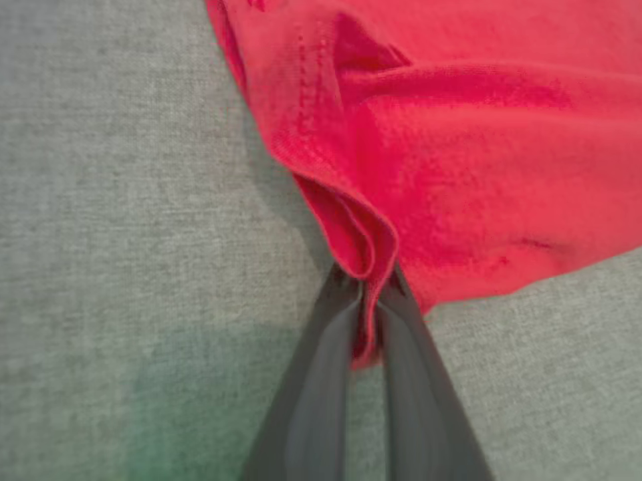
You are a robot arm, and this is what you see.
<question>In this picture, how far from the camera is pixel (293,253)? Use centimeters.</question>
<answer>approximately 9.0 centimeters</answer>
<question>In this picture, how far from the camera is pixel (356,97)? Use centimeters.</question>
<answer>approximately 10.4 centimeters</answer>
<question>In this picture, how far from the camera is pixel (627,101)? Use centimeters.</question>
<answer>approximately 12.4 centimeters</answer>
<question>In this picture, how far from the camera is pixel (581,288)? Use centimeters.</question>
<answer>approximately 10.2 centimeters</answer>
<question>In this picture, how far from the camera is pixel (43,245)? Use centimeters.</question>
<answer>approximately 8.1 centimeters</answer>
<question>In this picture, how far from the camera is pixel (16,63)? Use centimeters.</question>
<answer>approximately 9.1 centimeters</answer>
